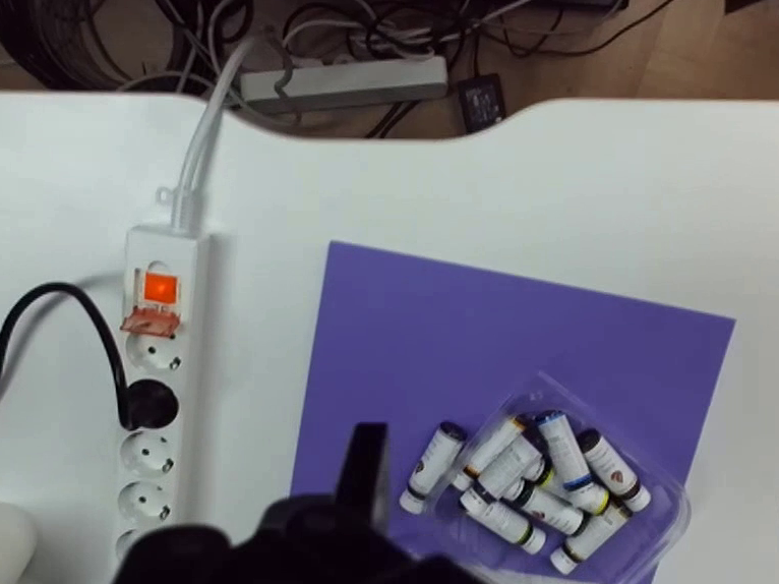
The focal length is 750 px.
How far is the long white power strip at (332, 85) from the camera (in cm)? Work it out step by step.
Real size ≈ 31.4 cm
Edges: (242, 94), (448, 75)
Size in the image = √((448 - 242)² + (94 - 75)²) = 207 px
Distance = focal length × real size / size in the image = 750 × 31.4 / 207 = 113.8 cm
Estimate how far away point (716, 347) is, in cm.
60.0
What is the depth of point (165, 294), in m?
0.526
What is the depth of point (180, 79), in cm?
115.4
